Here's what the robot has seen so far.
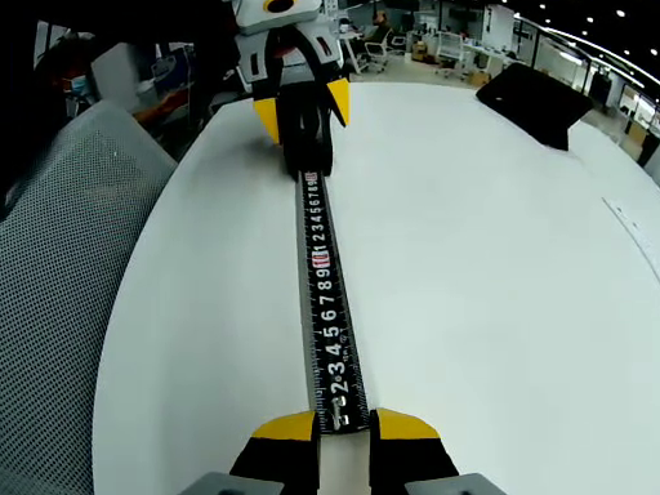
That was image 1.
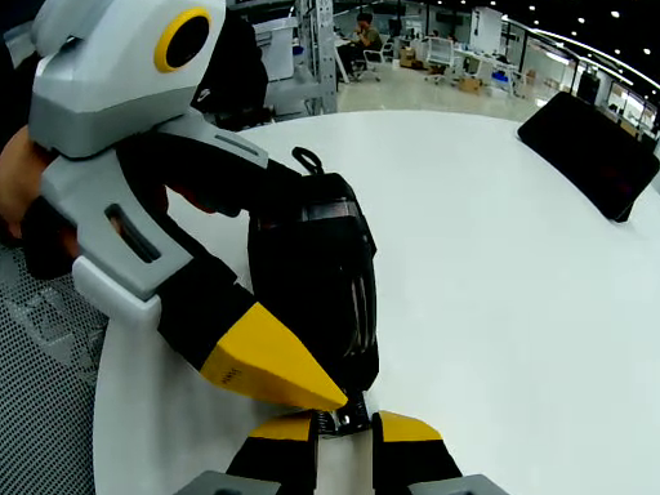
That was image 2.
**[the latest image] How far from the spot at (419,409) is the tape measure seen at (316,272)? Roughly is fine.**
My estimate is 0.10 m.

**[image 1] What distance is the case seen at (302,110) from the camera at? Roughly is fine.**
I'd estimate 0.22 m.

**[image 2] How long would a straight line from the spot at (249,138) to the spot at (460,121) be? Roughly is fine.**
Close to 0.35 m.

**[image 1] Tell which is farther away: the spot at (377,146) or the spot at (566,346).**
The spot at (377,146) is more distant.

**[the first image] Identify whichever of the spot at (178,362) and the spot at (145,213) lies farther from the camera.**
The spot at (145,213) is more distant.

